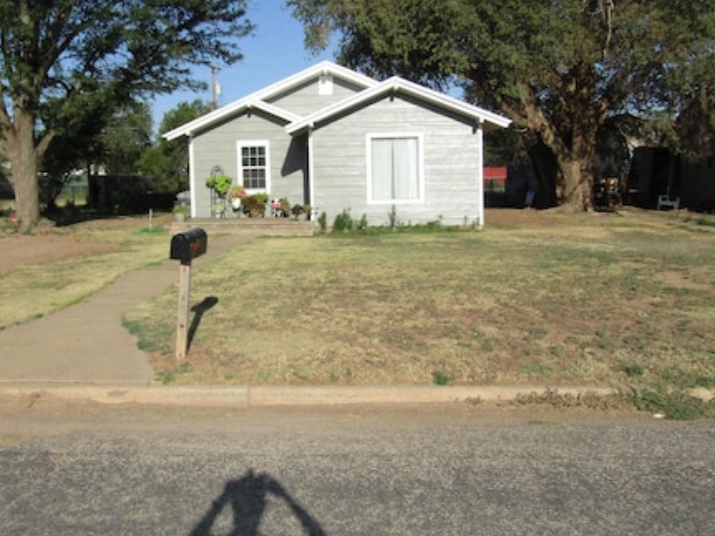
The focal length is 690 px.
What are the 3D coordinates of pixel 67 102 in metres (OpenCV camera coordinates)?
(-7.84, -4.47, 17.90)

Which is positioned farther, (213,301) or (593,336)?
(213,301)

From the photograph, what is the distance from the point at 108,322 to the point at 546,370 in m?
4.54

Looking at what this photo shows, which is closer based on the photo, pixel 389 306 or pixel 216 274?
pixel 389 306

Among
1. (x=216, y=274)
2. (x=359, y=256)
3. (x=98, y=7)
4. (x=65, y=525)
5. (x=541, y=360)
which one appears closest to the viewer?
(x=65, y=525)

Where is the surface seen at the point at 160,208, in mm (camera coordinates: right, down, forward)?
(-8947, -2698, 30700)

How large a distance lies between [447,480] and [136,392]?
8.48ft

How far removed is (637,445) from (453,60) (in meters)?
16.9

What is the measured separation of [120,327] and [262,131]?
13.6 metres

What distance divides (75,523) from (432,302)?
17.5ft

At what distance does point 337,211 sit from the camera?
1807cm

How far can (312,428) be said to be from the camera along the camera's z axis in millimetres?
4977

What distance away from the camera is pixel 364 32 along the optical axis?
22054 millimetres

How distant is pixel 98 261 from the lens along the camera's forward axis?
1269cm

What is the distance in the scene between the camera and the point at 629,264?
11.5 metres

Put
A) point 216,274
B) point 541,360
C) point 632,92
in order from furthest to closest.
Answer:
point 632,92
point 216,274
point 541,360

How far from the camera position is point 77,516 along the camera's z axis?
3651 mm

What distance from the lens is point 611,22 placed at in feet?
64.9

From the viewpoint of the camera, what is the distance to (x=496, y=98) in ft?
76.2

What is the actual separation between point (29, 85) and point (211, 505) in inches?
672

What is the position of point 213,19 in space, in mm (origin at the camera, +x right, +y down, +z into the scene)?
(-4297, -7414, 19936)

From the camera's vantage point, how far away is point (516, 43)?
20.0 meters

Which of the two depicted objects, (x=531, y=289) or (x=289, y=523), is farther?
(x=531, y=289)
